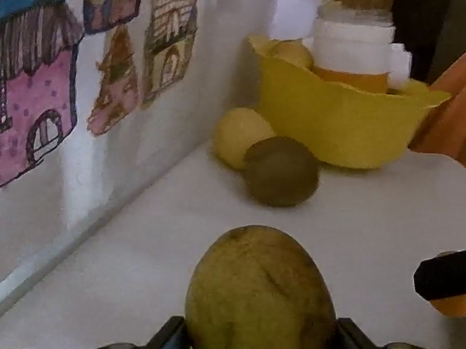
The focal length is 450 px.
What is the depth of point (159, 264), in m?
0.268
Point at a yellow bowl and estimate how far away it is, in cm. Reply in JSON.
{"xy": [347, 126], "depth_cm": 39.8}
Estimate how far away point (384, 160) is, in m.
0.448
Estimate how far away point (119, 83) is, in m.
0.226
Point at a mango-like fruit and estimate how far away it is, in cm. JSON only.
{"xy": [261, 319], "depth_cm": 12.7}
